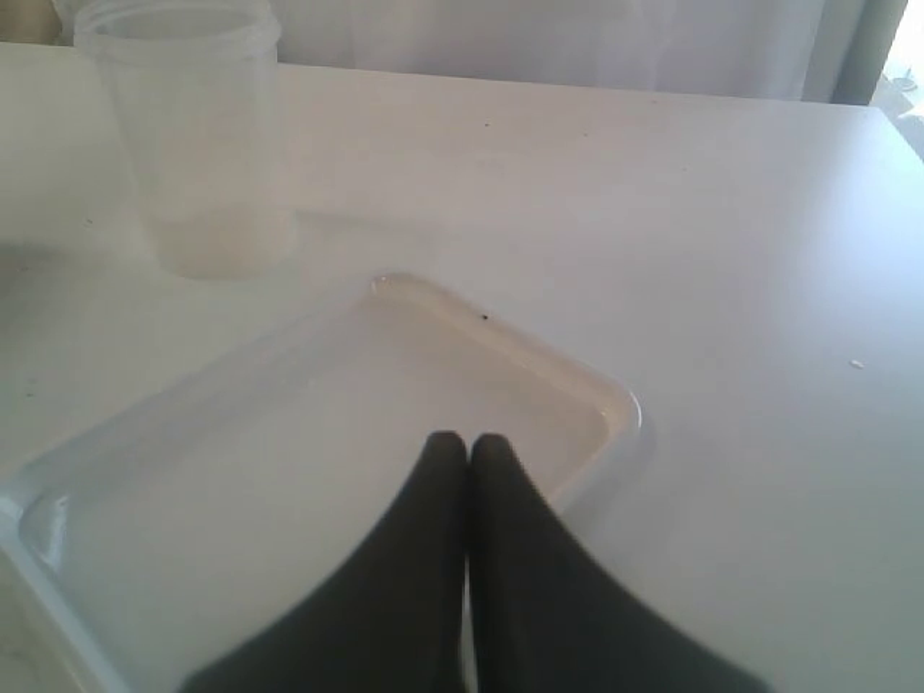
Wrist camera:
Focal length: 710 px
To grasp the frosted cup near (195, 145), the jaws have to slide left.
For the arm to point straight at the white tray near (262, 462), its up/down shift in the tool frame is 8.5 centimeters down.
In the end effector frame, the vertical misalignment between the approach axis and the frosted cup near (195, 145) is 3.3 centimeters up.
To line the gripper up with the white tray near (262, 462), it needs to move 8.1 centimeters left.
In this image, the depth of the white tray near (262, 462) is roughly 29.3 centimeters.
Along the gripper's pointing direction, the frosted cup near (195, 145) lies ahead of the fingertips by 23.6 centimeters.
